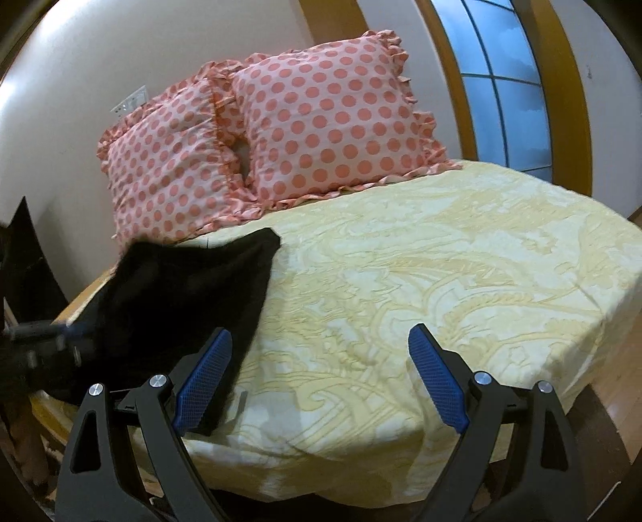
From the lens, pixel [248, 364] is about 6 inches away.
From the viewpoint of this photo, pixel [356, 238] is 10 inches away.
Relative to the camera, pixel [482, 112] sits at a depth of 32 inches.
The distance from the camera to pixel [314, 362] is 5 inches.
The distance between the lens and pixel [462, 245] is 8 inches.
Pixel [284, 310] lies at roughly 7 inches from the camera.
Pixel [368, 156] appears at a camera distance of 17 inches.
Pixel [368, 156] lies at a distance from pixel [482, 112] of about 35 inches.
